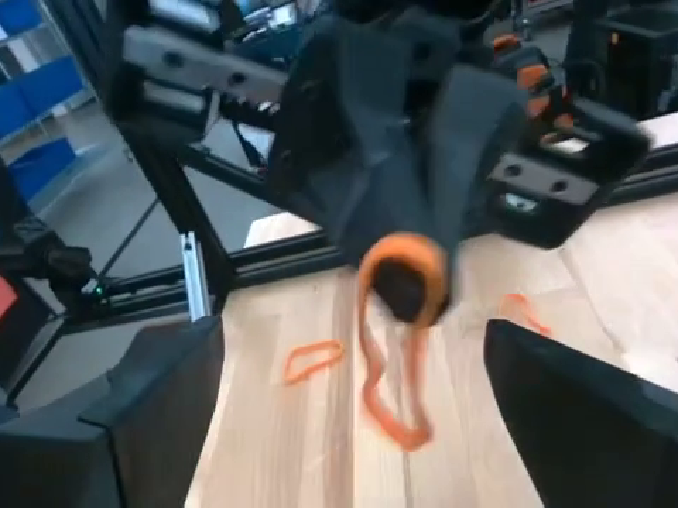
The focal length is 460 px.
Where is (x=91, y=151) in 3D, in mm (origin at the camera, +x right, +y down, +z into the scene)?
(-2239, -925, 4014)

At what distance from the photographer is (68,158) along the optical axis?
3.747m

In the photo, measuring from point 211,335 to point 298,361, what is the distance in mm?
418

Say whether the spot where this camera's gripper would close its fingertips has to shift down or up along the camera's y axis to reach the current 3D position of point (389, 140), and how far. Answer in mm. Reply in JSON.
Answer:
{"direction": "up", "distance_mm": 50}

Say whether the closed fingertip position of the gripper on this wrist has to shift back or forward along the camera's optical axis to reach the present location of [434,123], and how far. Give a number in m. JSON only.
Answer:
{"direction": "forward", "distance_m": 0.023}

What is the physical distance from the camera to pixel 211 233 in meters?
0.602

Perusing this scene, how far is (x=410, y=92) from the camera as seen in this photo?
15.8 centimetres

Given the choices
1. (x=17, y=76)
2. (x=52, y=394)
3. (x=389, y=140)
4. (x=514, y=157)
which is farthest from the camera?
(x=17, y=76)

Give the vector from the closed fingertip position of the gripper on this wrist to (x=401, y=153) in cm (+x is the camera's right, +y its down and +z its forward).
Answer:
(1.2, -4.6, 1.5)

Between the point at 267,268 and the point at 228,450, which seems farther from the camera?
the point at 267,268

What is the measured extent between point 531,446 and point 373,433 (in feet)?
1.112

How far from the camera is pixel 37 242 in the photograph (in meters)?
0.626

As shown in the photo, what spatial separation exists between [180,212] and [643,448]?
57.1 cm

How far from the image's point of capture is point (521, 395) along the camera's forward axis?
0.092 m

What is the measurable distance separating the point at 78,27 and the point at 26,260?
33.9 cm

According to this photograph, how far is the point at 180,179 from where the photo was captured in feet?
1.814

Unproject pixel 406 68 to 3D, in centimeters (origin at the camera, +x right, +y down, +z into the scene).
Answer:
(1.9, -5.4, 13.4)

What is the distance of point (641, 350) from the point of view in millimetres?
396

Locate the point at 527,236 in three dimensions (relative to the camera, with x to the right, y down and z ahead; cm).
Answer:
(8.0, -0.8, 20.0)

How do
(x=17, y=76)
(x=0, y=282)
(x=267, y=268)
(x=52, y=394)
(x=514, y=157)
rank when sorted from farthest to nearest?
1. (x=17, y=76)
2. (x=0, y=282)
3. (x=52, y=394)
4. (x=267, y=268)
5. (x=514, y=157)

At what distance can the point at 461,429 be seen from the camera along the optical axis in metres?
0.384

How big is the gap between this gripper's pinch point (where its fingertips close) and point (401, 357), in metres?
0.368

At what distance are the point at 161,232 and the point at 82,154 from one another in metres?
1.767

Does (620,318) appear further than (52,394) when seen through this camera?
No

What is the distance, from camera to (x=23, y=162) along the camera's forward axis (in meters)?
3.449

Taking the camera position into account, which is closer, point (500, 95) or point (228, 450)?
point (500, 95)

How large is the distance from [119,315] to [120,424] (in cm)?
70.0
